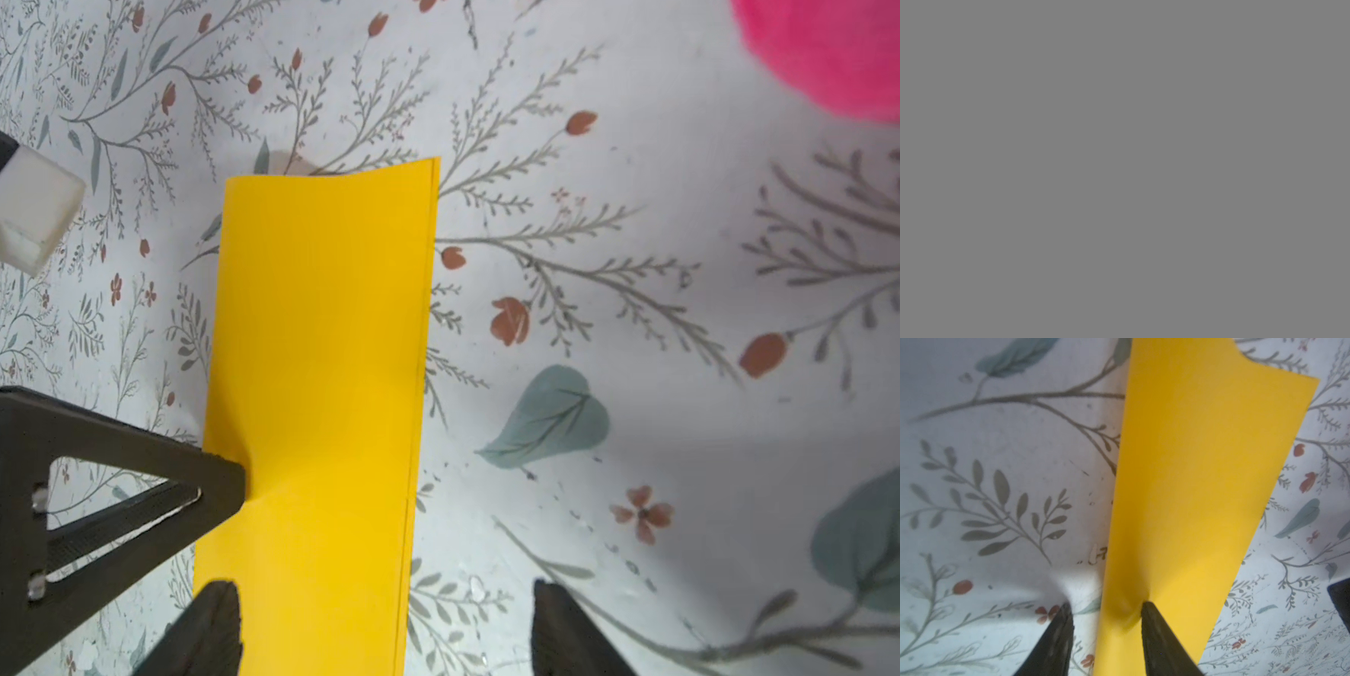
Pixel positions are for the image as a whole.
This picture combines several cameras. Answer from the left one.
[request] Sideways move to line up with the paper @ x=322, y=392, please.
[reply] Left: 1.9 cm.
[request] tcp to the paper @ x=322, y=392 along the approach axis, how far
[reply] About 8.1 cm.
